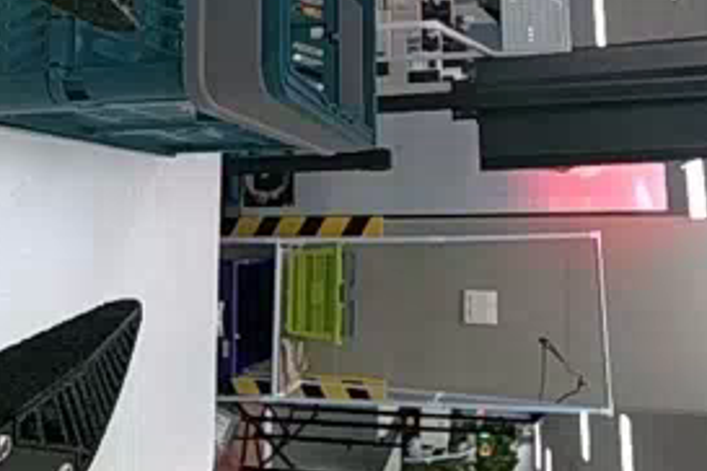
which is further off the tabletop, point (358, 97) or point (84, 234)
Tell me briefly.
It's point (358, 97).

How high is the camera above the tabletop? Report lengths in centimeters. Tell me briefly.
It's 33.6 cm up.

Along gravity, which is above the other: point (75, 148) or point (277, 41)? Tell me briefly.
It's point (277, 41).

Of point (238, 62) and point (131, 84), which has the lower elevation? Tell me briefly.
Point (131, 84) is lower.

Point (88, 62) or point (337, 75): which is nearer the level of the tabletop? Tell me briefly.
Point (88, 62) is lower.

